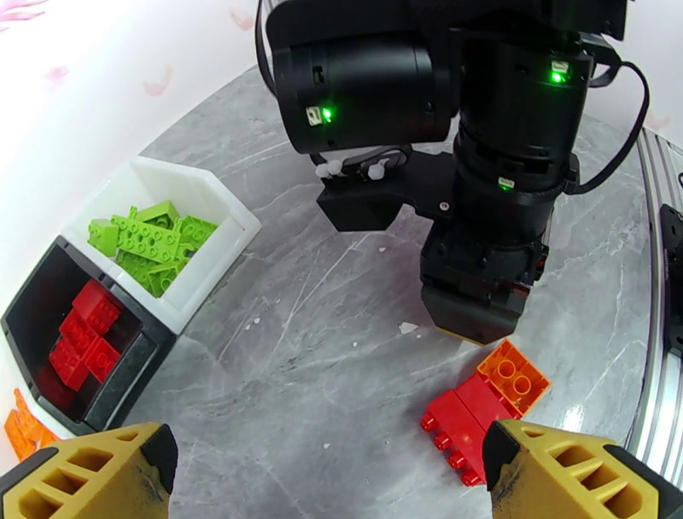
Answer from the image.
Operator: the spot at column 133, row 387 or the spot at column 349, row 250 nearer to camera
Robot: The spot at column 133, row 387.
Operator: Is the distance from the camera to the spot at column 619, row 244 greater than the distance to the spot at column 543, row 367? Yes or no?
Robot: Yes.
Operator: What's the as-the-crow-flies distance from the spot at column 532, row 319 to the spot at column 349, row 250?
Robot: About 16.5 cm.
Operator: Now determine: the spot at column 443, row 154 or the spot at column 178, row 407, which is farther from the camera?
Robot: The spot at column 178, row 407.
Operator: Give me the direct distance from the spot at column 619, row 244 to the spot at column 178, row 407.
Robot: About 42.8 cm.
